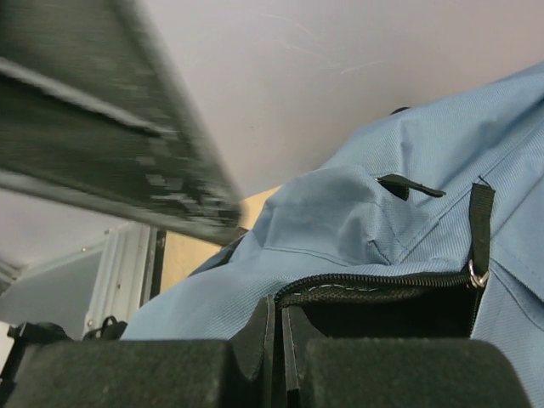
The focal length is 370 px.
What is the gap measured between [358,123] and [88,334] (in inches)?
19.41

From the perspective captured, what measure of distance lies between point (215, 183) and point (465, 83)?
1.787ft

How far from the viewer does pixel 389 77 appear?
0.510 meters

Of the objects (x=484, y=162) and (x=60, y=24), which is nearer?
(x=60, y=24)

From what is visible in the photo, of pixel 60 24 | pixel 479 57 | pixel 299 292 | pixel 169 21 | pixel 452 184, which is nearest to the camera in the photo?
pixel 60 24

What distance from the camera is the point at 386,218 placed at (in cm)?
19.1

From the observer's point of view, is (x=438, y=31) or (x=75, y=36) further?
(x=438, y=31)

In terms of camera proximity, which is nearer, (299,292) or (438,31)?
(299,292)

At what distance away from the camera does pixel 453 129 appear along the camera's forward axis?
0.699 feet

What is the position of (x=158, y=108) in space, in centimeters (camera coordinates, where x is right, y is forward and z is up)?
(-2.9, 9.6, 2.5)

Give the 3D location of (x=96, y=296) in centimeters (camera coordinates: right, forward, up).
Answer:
(-27.2, 57.7, -14.3)

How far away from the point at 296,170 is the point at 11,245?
1.700ft

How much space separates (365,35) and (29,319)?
666 mm

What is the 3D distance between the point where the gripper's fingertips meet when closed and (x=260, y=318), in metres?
0.039

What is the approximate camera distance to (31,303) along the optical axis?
631mm

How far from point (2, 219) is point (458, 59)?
748mm

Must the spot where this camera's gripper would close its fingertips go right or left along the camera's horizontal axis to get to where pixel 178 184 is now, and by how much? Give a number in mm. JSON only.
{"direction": "left", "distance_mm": 28}

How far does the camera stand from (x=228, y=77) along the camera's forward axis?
0.488m

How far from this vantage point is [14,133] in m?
0.085

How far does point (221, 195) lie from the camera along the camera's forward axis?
0.105m

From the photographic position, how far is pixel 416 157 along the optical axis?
0.707 ft

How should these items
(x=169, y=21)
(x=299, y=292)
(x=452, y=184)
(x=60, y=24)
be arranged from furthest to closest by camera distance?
(x=169, y=21)
(x=452, y=184)
(x=299, y=292)
(x=60, y=24)

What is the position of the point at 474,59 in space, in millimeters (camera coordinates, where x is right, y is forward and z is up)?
(283, 503, 201)

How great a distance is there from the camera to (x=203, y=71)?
18.88 inches

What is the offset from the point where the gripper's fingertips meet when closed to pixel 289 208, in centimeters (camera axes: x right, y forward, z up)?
(1.2, 16.1, 3.4)

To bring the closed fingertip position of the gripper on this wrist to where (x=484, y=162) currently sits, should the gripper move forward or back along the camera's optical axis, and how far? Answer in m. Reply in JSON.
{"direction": "forward", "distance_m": 0.055}

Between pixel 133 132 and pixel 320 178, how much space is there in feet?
0.559
